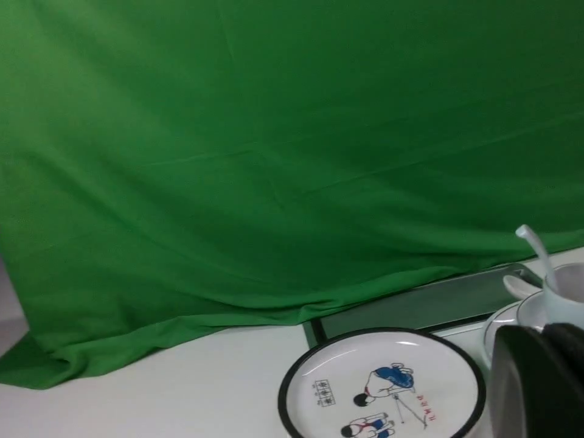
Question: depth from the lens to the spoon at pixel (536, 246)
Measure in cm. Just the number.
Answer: 47.0

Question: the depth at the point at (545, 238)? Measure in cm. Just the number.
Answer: 71.0

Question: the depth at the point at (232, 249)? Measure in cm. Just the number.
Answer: 66.4

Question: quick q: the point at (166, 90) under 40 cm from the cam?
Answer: Nope

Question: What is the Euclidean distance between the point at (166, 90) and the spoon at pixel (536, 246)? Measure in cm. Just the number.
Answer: 40.3

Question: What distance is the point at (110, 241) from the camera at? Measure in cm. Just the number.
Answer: 64.9

